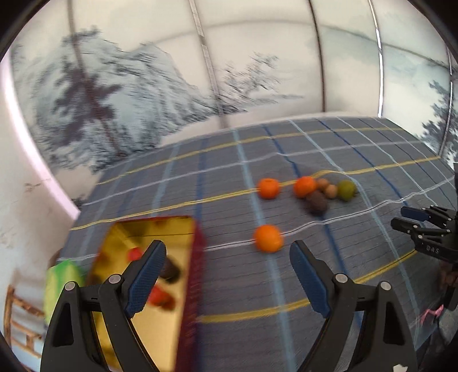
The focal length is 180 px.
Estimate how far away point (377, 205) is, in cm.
23.8
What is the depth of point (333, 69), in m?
0.563
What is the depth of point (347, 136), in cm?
43.4
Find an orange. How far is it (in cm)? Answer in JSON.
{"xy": [268, 237], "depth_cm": 22.4}
